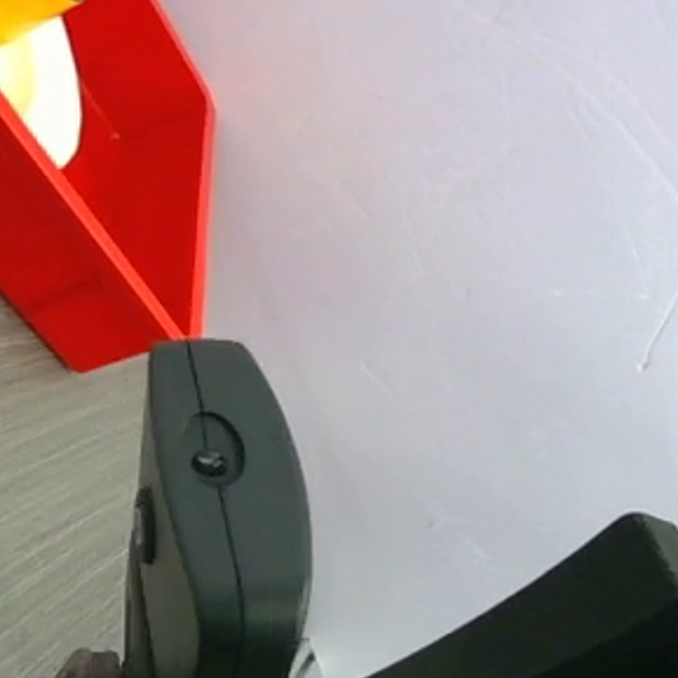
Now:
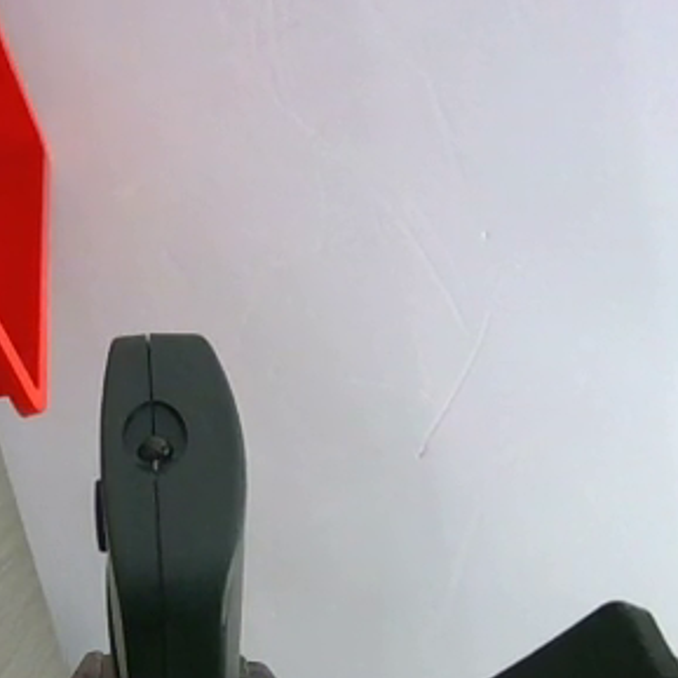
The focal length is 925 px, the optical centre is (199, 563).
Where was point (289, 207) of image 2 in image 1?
[467, 112]
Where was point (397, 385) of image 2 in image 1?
[608, 291]
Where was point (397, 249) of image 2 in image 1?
[596, 136]
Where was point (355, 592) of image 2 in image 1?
[576, 527]
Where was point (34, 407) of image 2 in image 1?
hidden
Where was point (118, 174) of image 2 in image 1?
[282, 111]
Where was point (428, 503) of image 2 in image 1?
[656, 420]
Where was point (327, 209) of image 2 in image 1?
[509, 106]
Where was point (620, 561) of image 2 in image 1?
out of view
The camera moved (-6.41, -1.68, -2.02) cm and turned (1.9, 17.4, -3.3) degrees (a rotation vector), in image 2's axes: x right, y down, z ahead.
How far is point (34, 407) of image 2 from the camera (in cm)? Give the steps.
In image 1: hidden, so can't triangulate
Depth: about 51.0 cm
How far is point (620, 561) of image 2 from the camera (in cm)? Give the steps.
In image 1: out of view, so can't triangulate
Depth: about 73.7 cm
